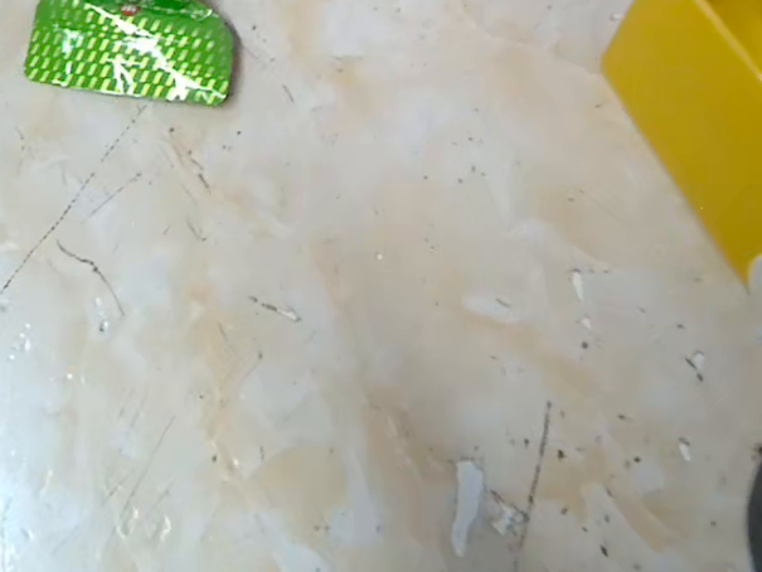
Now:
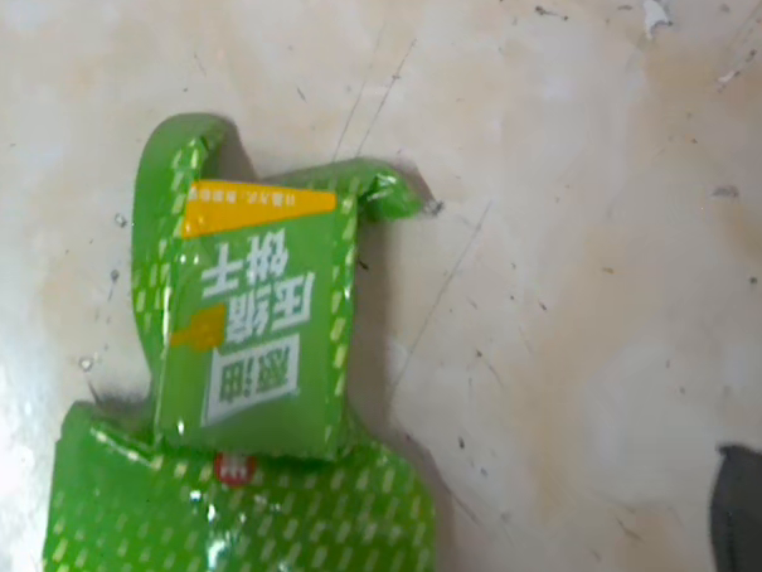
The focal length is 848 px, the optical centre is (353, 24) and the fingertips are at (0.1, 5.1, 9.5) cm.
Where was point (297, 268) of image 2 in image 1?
out of view
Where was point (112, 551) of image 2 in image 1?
[61, 56]
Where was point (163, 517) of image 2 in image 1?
[89, 35]
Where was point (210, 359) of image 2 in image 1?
out of view
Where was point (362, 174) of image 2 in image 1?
out of view
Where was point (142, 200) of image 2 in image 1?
out of view
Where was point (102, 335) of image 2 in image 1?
out of view
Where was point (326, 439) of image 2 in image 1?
out of view
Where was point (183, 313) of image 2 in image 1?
out of view
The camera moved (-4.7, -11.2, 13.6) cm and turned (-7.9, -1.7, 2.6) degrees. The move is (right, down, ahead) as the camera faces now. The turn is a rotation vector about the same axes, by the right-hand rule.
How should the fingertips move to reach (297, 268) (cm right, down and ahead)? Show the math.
Match in image 1: out of view, so can't triangulate
Estimated depth ≈ 15.0 cm
Right of the camera ≈ -1.0 cm
Down from the camera ≈ 4.0 cm
Offset = (right, down, depth) - fingertips = (-1.0, 4.0, 15.0) - (0.1, 5.1, 9.5) = (-1.1, -1.1, 5.5) cm
Between the fingers? no
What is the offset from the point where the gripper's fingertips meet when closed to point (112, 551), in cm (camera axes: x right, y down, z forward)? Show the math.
Match in image 1: (61, 56)
Lens distortion: small
Without the rotation = (61, 56) rotated by (7.9, 1.7, -2.6) degrees = (87, -48)
Parallax in y = -48 - 551 = -599 px
Pixels from centre = -48 - 24 = -72 px
Depth = (focal length · move down - pixels from centre · move ahead) / parallax = (848 · (-11.2) - (-72) · 13.6) / (-599) = (-9497.6 - (-979.2)) / (-599) = -8518.4 / (-599) = 14.2 cm
Right of the camera ≈ -4.0 cm
Down from the camera ≈ 8.2 cm
Offset = (right, down, depth) - fingertips = (-4.0, 8.2, 14.2) - (0.1, 5.1, 9.5) = (-4.1, 3.1, 4.7) cm
Between the fingers? no
